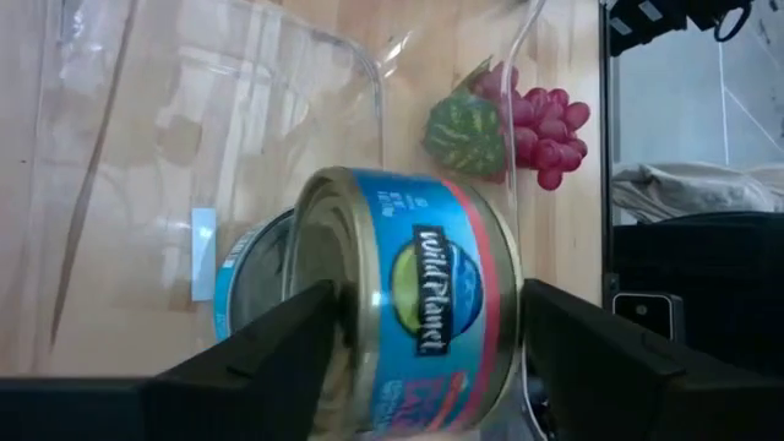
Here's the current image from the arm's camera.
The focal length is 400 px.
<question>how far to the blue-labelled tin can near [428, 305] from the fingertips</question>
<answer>~1.9 cm</answer>
